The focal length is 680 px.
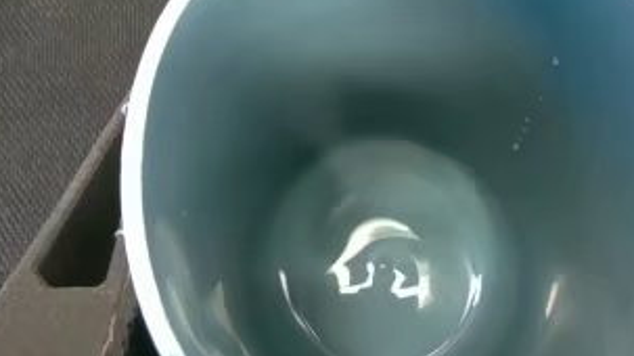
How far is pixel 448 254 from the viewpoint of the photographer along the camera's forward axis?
14.9 cm

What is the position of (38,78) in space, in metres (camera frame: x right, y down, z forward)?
(-0.081, -0.029, 0.196)

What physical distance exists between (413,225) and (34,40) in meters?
0.125

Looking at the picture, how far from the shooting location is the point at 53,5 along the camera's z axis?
198mm

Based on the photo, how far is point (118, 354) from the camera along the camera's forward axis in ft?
0.255

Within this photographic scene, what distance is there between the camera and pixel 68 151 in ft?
0.633

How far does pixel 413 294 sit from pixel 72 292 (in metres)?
0.083

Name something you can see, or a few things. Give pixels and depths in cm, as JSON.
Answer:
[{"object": "teal cup", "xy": [425, 158], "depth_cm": 14.7}]

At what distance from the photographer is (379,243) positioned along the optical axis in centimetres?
15.2

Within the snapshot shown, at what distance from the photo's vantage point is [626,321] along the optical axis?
0.092 metres

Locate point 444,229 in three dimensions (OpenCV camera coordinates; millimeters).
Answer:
(28, 11, 149)

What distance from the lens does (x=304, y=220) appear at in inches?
5.96

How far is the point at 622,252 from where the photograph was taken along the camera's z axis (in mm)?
97
